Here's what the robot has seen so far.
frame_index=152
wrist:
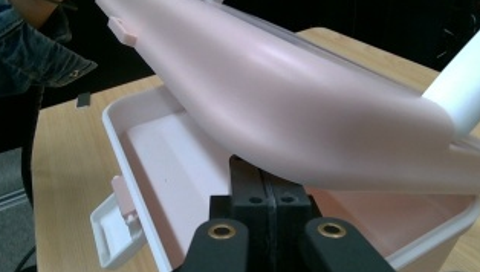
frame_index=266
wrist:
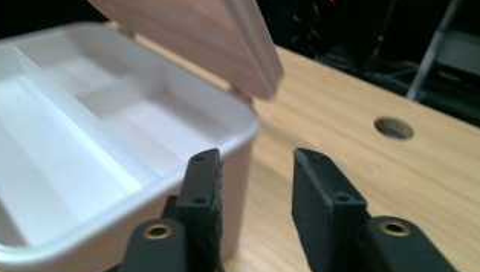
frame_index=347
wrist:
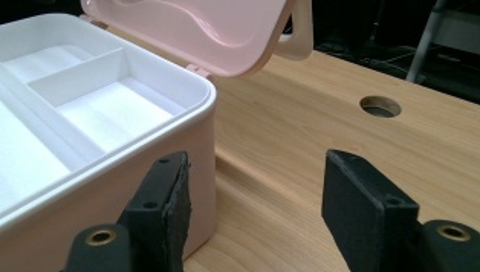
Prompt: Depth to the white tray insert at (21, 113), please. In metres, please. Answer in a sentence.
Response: The depth is 0.216 metres.

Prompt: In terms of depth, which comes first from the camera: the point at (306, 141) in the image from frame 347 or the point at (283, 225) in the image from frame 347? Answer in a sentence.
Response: The point at (283, 225) in the image from frame 347 is closest.

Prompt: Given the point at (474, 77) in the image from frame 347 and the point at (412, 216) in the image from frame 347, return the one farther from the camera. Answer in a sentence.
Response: That would be the point at (474, 77) in the image from frame 347.

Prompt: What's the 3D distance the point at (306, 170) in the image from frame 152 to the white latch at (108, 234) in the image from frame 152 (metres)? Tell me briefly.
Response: Straight line: 0.150 metres.

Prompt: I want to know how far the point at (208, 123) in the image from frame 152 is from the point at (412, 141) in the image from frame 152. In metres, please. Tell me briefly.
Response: About 0.055 metres apart.

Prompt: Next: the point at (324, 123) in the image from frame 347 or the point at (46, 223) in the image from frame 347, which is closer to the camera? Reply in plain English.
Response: Should be the point at (46, 223) in the image from frame 347.

